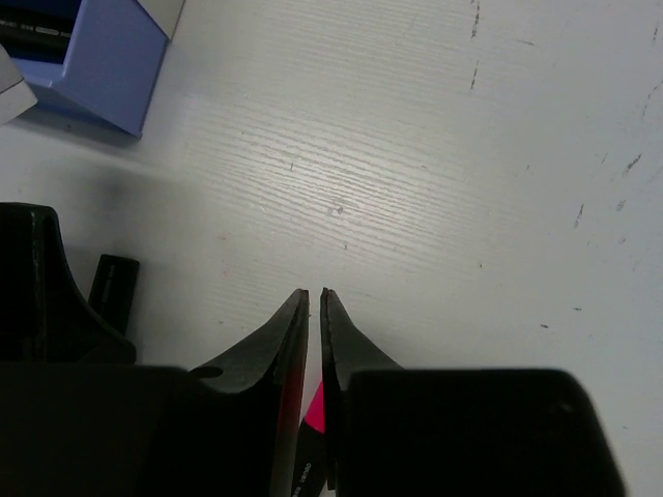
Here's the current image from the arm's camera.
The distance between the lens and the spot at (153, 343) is 10.1 in.
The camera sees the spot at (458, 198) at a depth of 9.7 in.
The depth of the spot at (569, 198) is 9.5 in.
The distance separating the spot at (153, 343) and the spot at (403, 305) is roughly 6.3 in.
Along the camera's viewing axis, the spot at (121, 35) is 8.5 in out.
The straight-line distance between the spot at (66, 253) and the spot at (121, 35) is 5.5 in.
